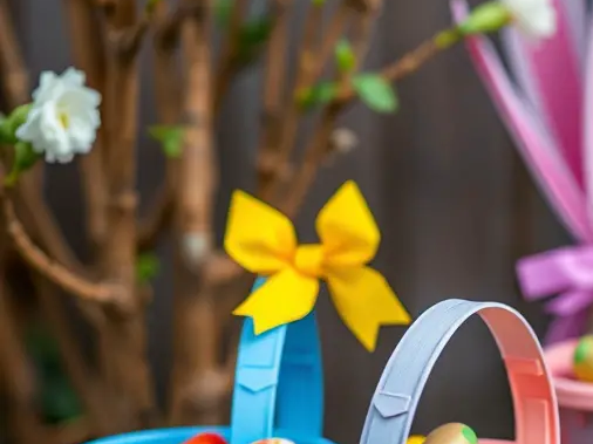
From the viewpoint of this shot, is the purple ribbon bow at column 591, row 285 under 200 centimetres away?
Yes
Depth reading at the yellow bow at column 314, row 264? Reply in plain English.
The yellow bow at column 314, row 264 lies at roughly 93.5 centimetres from the camera.
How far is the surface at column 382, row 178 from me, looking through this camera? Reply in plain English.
Measured from the camera, the surface at column 382, row 178 is 125.4 centimetres away.
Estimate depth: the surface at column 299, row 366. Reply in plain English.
The range from the camera to the surface at column 299, row 366 is 96.6 centimetres.
